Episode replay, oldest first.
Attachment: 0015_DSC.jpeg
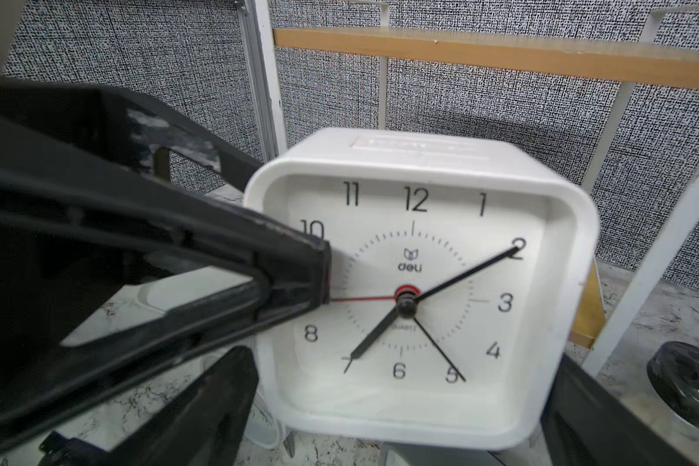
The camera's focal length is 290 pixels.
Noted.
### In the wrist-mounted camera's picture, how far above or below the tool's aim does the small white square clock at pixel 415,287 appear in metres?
0.029 up

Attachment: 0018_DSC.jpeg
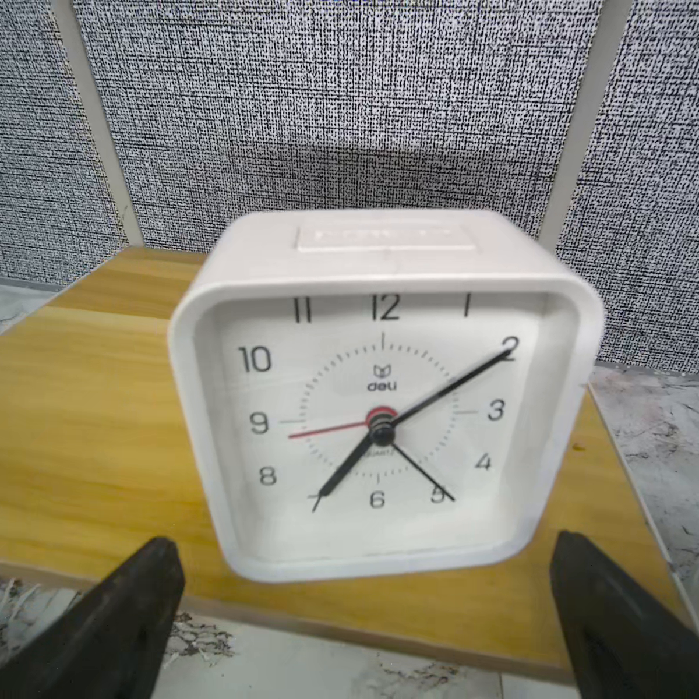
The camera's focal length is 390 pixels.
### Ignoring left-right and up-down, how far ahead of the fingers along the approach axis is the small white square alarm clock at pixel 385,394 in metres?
0.019

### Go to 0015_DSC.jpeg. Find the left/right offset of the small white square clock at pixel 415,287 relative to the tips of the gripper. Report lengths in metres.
0.006 right

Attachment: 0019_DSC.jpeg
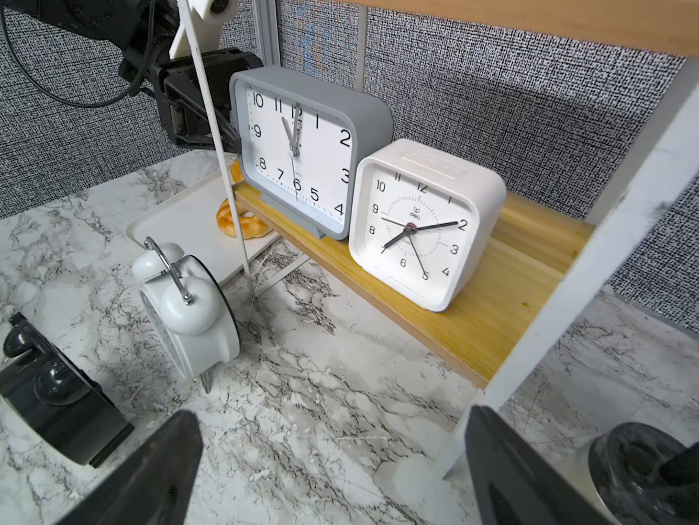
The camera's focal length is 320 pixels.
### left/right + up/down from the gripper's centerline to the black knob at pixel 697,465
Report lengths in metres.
0.206 right, 0.097 down

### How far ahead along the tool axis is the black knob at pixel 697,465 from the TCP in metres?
0.051

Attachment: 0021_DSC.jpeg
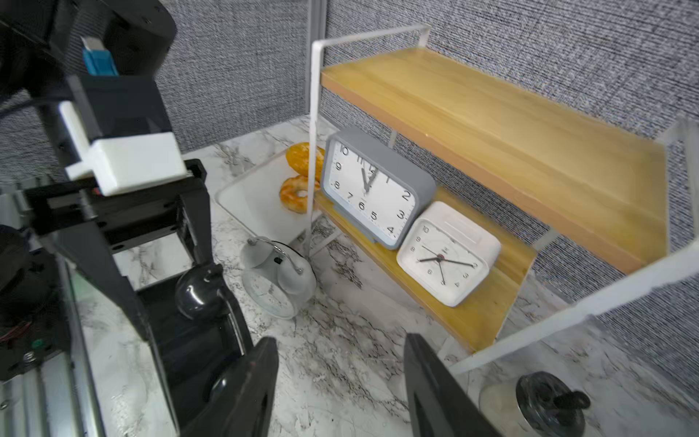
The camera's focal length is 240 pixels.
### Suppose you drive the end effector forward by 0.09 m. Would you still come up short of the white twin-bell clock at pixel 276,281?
yes

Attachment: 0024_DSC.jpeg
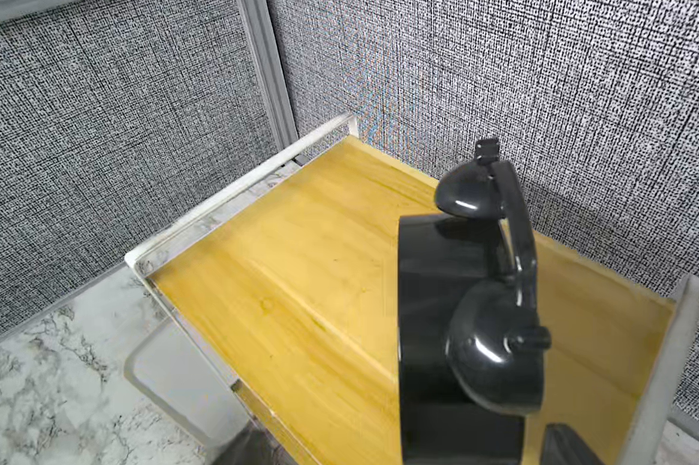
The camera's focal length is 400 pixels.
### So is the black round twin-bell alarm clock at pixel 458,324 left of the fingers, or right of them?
right

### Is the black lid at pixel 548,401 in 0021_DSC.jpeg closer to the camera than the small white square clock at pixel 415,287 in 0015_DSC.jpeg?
no

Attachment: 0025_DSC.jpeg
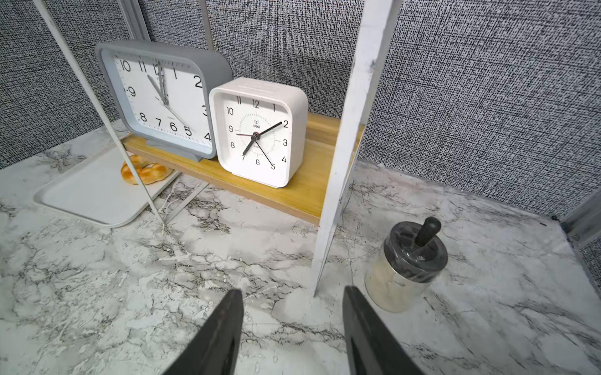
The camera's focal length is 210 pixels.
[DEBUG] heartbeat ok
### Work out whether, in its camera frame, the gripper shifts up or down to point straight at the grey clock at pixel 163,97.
up

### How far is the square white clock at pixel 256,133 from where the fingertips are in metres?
0.150

